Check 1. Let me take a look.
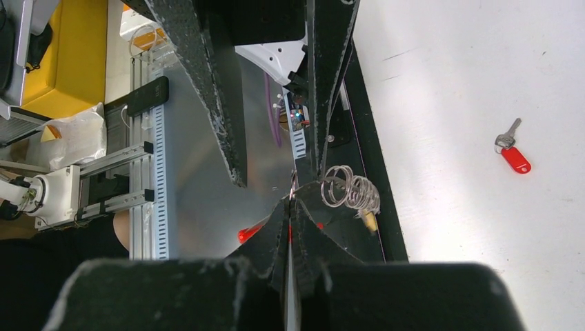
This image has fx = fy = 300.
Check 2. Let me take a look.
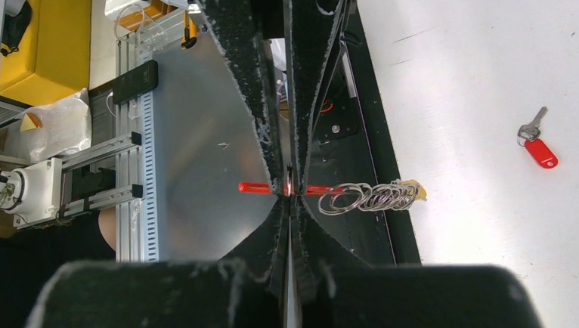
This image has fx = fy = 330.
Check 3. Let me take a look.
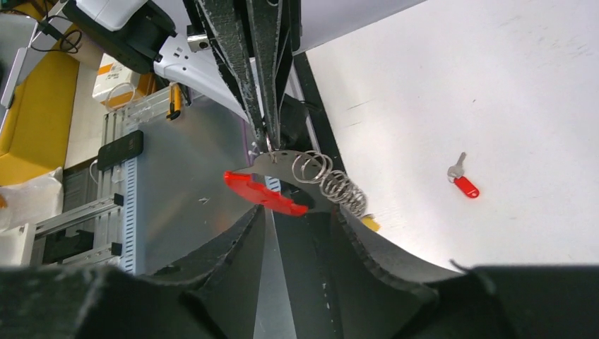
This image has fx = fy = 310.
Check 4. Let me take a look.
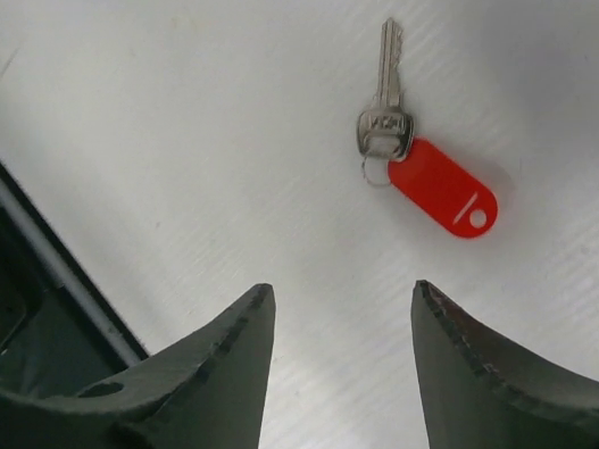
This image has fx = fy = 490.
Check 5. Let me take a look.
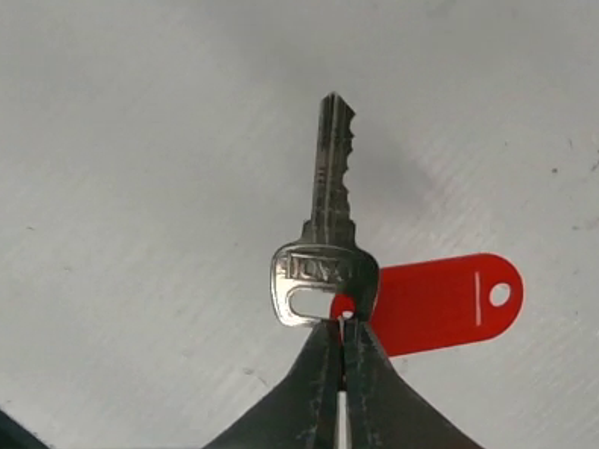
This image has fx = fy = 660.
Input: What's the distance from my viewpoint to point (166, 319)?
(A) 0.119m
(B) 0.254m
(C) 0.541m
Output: B
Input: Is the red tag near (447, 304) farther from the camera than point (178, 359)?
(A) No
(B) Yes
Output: A
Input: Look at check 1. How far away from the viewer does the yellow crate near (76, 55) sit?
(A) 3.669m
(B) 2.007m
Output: B
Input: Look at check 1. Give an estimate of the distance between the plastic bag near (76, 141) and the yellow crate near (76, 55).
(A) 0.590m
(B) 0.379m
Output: A
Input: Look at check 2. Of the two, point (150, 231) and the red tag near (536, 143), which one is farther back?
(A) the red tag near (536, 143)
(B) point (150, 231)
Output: B
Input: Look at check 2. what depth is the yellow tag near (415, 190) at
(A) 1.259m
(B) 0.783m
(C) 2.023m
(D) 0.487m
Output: D
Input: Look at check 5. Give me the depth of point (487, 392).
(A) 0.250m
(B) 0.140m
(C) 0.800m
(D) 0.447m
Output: A
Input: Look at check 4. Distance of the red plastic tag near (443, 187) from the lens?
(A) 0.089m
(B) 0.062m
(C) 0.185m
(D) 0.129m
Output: C
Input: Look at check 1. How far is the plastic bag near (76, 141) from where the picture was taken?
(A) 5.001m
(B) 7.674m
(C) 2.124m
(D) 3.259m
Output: C
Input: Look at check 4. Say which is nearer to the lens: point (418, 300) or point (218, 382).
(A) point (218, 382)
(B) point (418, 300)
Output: A
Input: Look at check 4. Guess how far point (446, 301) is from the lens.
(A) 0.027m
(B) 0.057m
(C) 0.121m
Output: C
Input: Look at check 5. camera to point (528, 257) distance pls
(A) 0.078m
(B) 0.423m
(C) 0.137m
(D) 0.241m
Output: D
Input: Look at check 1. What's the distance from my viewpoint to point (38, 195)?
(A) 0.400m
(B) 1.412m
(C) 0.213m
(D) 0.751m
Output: D
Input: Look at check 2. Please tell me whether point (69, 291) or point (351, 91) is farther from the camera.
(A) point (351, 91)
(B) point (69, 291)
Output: A
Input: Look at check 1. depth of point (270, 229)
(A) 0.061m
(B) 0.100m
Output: B
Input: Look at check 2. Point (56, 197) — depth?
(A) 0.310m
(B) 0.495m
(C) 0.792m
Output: C
